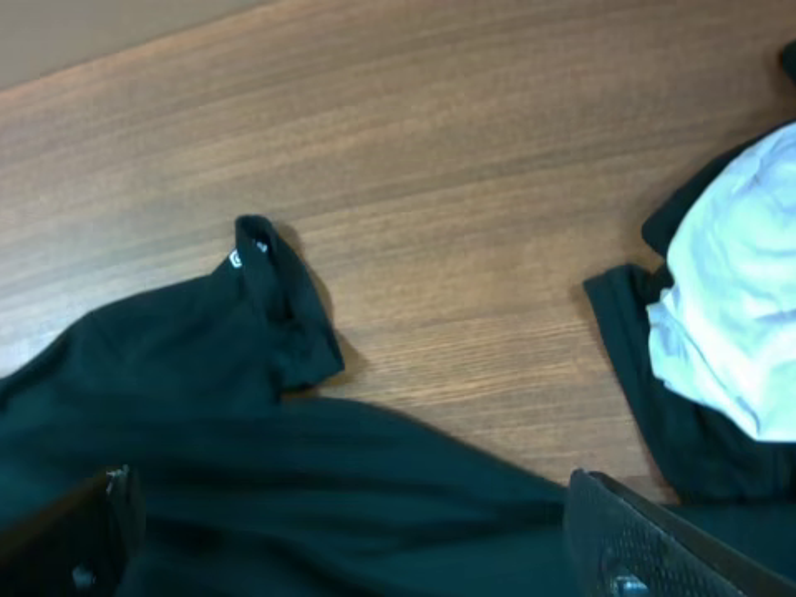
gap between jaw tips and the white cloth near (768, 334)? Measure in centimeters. around 29.1 cm
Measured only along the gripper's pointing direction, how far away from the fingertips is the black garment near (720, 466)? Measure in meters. around 0.156 m
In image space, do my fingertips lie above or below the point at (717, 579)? above
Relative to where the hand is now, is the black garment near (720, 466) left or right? right
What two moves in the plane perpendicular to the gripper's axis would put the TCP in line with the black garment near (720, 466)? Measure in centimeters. right by 19.9 cm and down by 13.4 cm
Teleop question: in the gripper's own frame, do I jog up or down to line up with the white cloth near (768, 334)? down
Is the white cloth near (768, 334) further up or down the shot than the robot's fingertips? up
